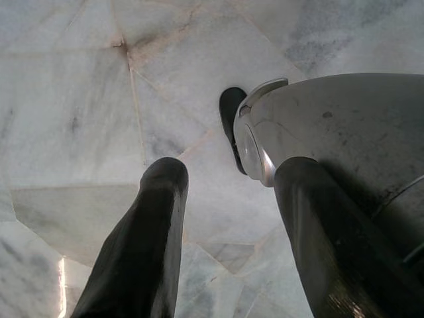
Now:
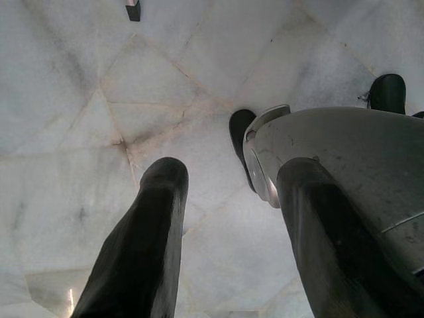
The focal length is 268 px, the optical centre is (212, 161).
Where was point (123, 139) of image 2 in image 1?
[124, 41]
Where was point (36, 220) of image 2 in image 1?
[25, 129]
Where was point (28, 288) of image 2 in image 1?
[13, 205]
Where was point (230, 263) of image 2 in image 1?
[229, 188]
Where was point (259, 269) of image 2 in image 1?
[259, 197]
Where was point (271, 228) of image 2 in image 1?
hidden
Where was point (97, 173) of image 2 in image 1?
[94, 78]
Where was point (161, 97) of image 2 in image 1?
out of view
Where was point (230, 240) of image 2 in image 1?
[231, 162]
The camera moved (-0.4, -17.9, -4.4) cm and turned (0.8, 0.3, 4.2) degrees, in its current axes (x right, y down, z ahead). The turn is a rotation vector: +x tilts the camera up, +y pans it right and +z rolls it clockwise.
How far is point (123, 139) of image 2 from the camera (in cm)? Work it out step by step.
In image 1: (124, 41)
Lens distortion: small
With the camera's turn undone = (124, 41) rotated by (-0.8, -0.3, -4.2) degrees = (115, 52)
Parallax in y = 52 - 139 = -87 px
Pixels from centre = 52 - 161 = -109 px
Depth = (focal length * move down - pixels from centre * move ahead) / parallax = (268 * (-17.9) - (-109) * (-4.4)) / (-87) = (-4797.2 - 479.6) / (-87) = -5276.8 / (-87) = 60.7 cm
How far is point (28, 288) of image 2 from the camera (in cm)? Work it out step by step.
In image 1: (13, 205)
Lens distortion: small
With the camera's turn undone = (13, 205) rotated by (-0.8, -0.3, -4.2) degrees = (14, 224)
Parallax in y = 224 - 288 = -64 px
Pixels from centre = 224 - 161 = 63 px
Depth = (focal length * move down - pixels from centre * move ahead) / parallax = (268 * (-17.9) - 63 * (-4.4)) / (-64) = (-4797.2 - (-277.2)) / (-64) = -4520 / (-64) = 70.6 cm
